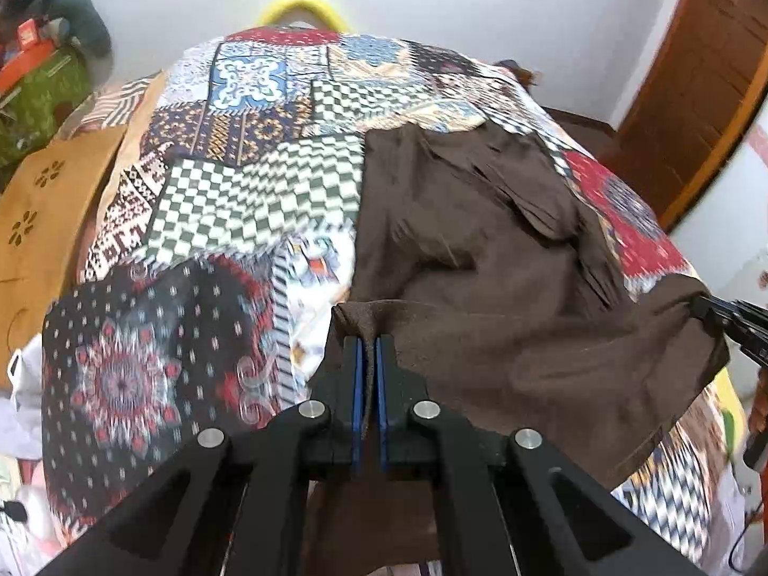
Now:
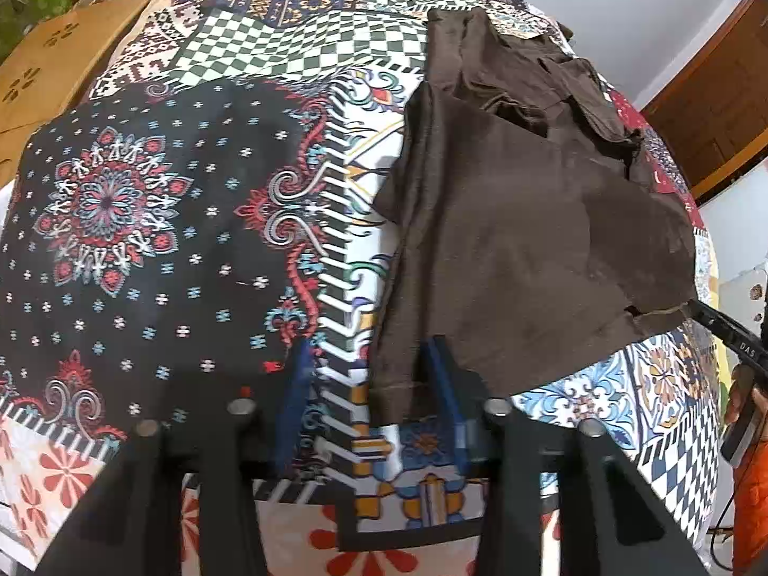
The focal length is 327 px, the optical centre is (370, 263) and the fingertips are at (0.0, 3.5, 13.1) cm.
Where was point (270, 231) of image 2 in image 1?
[243, 411]
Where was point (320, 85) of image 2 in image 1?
[266, 264]
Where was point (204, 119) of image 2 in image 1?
[180, 305]
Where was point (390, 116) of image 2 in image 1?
[327, 289]
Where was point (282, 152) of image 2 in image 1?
[241, 343]
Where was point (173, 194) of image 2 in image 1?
[170, 377]
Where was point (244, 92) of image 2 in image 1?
[207, 277]
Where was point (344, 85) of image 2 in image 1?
[284, 265]
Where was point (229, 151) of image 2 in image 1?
[202, 340]
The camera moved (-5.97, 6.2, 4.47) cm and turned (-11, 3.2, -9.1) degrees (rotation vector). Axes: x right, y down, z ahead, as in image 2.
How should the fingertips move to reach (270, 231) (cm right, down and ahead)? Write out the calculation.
Match in image 1: (243, 411)
Lens distortion: too large to triangulate
Estimated depth: about 15.7 cm
Right of the camera: about -5.0 cm
Down from the camera: about -1.6 cm
From the fingertips = (right, down, depth) - fingertips = (-5.0, -1.6, 15.7) - (0.0, 3.5, 13.1) = (-5.0, -5.1, 2.6) cm
If I closed now, would that point be between the fingertips? no
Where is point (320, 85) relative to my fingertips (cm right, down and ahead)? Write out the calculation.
Match in image 1: (266, 264)
Lens distortion: too large to triangulate
Estimated depth: about 20.1 cm
Right of the camera: about -3.4 cm
Down from the camera: about -12.4 cm
From the fingertips = (right, down, depth) - fingertips = (-3.4, -12.4, 20.1) - (0.0, 3.5, 13.1) = (-3.4, -15.9, 7.0) cm
If I closed now, would that point be between the fingertips? no
